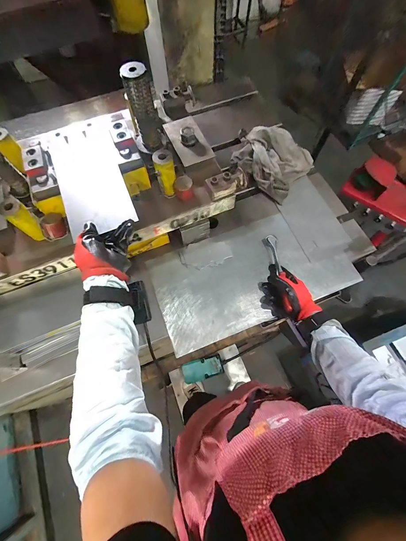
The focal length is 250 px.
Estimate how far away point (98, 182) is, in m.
0.484
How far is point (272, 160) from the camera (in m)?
0.693
